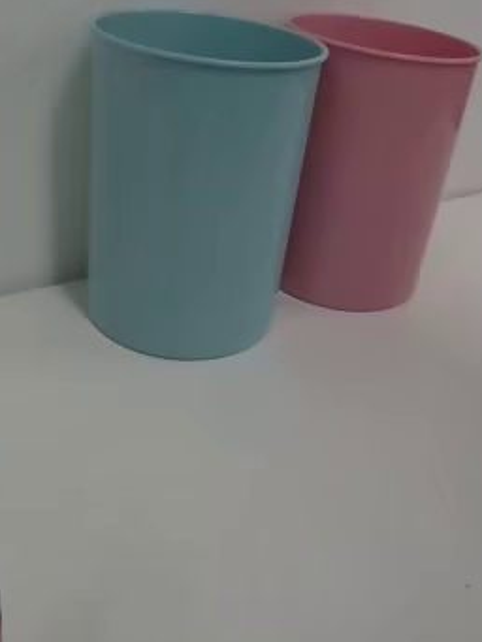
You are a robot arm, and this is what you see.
1. How far does the spot at pixel (473, 580) lie from the point of view of this shot?
[a] 401 mm [b] 222 mm
a
2. How far does the spot at pixel (437, 277) lie from the point of view of this shot?
[a] 723 mm [b] 171 mm [c] 352 mm [d] 83 mm
a
3. How far does the spot at pixel (354, 373) lie from the point of view of this shot?
[a] 570 mm [b] 1057 mm
a
